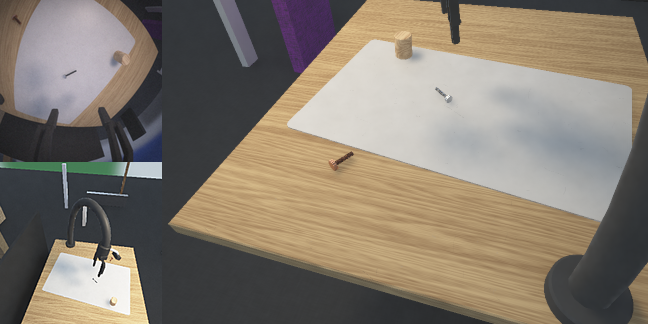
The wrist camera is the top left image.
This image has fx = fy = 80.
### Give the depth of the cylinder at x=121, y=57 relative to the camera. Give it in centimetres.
The cylinder at x=121, y=57 sits about 20.2 cm away.

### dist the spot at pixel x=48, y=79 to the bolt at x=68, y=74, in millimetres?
The distance is about 77 mm.

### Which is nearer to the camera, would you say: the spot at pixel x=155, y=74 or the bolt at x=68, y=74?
Looks like the bolt at x=68, y=74.

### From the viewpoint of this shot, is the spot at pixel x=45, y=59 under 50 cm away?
yes

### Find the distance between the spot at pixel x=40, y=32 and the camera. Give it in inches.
The depth is 6.3 in.

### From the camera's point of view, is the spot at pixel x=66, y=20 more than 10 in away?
no

